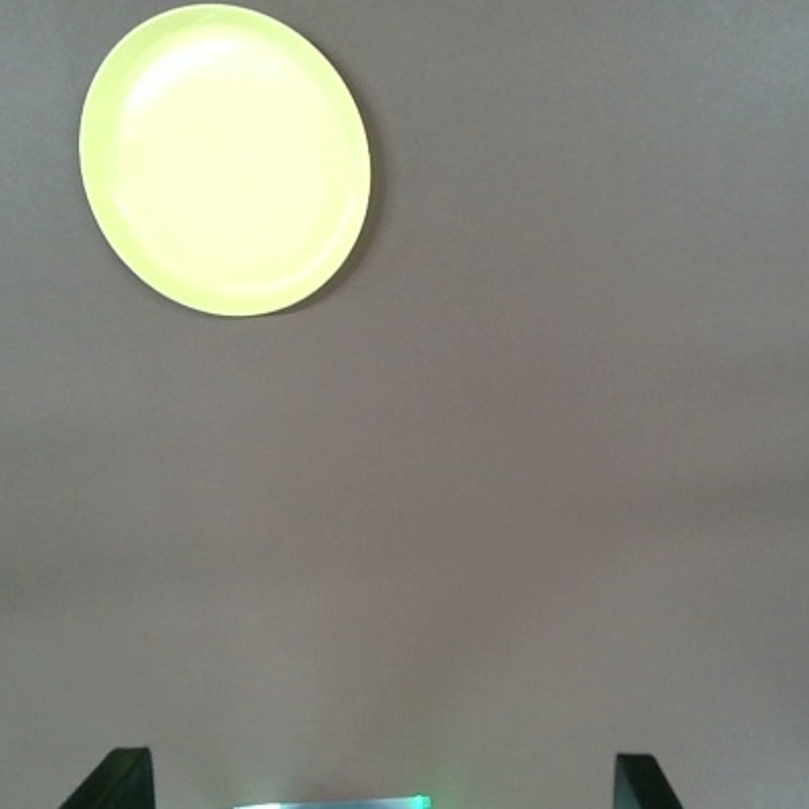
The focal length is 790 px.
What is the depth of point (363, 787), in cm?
70.5
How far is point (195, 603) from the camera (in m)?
0.64
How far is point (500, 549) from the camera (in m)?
0.62
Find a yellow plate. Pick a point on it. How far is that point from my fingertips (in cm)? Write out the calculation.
Where the fingertips would meet: pixel (392, 773), depth ≈ 16.4 cm
Yellow plate: pixel (225, 162), depth ≈ 51.1 cm
Ahead = object depth - fingertip depth = 51.1 - 16.4 = 34.7 cm
Right of the fingertips ≈ -13.3 cm
Down from the fingertips ≈ -27.4 cm
Straight-line distance = √(ahead² + right² + down²) = √(34.7² + (-13.3)² + (-27.4)²) = 46.2 cm
